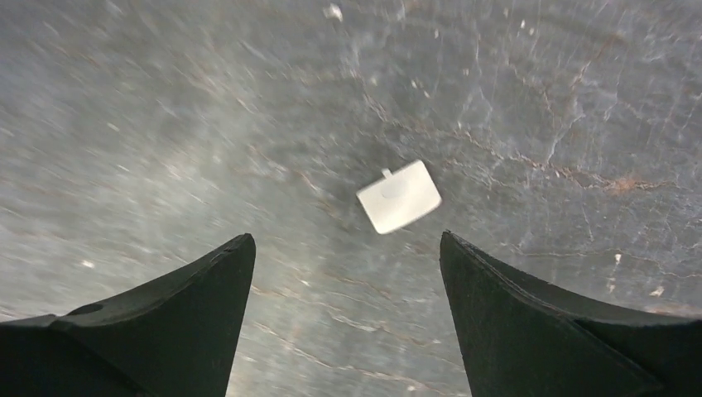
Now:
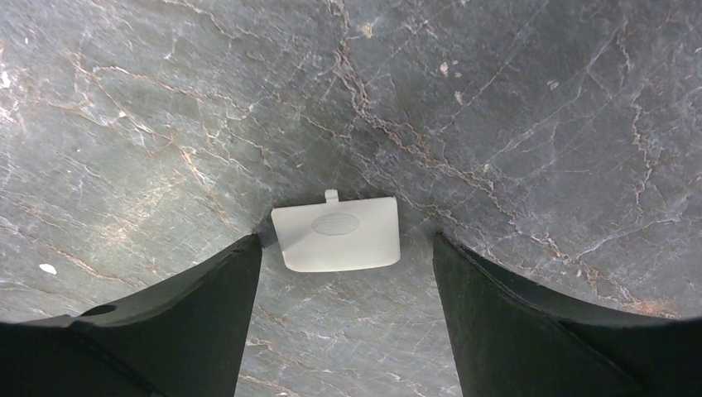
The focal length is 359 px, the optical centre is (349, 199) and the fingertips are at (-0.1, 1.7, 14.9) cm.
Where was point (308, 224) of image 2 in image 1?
[379, 195]
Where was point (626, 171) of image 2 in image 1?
[532, 98]
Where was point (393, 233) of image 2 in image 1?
[430, 184]
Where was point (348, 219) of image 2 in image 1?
[400, 183]
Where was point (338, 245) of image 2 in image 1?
[400, 202]
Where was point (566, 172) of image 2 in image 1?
[502, 111]
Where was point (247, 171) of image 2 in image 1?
[339, 175]
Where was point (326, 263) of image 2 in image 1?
[398, 218]
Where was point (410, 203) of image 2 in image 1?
[431, 162]
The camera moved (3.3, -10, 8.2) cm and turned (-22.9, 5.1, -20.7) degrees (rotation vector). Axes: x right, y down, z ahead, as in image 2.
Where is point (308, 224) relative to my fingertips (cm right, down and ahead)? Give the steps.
In image 1: (379, 195)
Lens distortion: small
With the camera's turn undone = (379, 195) rotated by (22.9, -5.1, 20.7) degrees = (375, 53)
Disparity in y = 53 - 224 = -171 px
Pixels from centre = 53 - 199 = -146 px
Depth = (focal length * move down - pixels from centre * move ahead) / disparity = (359 * (-10) - (-146) * 8.2) / (-171) = (-3590 - (-1197.2)) / (-171) = -2392.8 / (-171) = 14.0 cm
Right of the camera = (x - centre x) * depth / focal length = (308 - 349) * 14.0 / 359 = -1.6 cm
Down from the camera = (y - centre y) * depth / focal length = (224 - 199) * 14.0 / 359 = 1.0 cm
Offset = (right, down, depth) - fingertips = (-1.6, 1.0, 14.0) - (-0.1, 1.7, 14.9) = (-1.5, -0.7, -0.9) cm
Between the fingers? maybe
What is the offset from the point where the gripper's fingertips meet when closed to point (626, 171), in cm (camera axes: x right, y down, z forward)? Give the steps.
In image 1: (532, 98)
Lens distortion: small
With the camera's turn undone = (532, 98) rotated by (22.9, -5.1, 20.7) degrees = (575, 10)
Disparity in y = 10 - 171 = -161 px
Pixels from centre = 10 - 199 = -189 px
Depth = (focal length * move down - pixels from centre * move ahead) / disparity = (359 * (-10) - (-189) * 8.2) / (-161) = (-3590 - (-1549.8)) / (-161) = -2040.2 / (-161) = 12.7 cm
Right of the camera = (x - centre x) * depth / focal length = (626 - 349) * 12.7 / 359 = 9.8 cm
Down from the camera = (y - centre y) * depth / focal length = (171 - 199) * 12.7 / 359 = -1.0 cm
Offset = (right, down, depth) - fingertips = (9.8, -1.0, 12.7) - (-0.1, 1.7, 14.9) = (9.9, -2.7, -2.2) cm
Between the fingers? no
